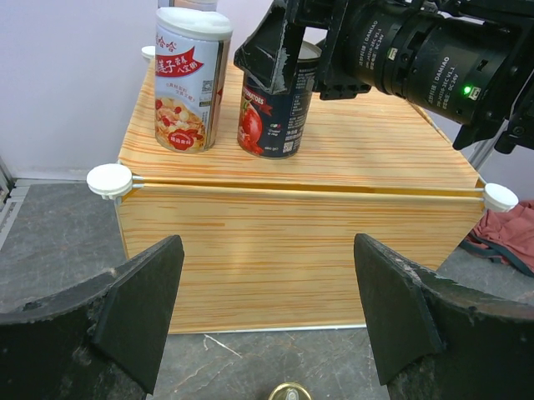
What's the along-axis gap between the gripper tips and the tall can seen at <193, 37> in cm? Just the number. 18.9
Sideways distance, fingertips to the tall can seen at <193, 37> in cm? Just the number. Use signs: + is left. 6.0
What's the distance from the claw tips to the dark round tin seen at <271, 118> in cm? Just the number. 19.8
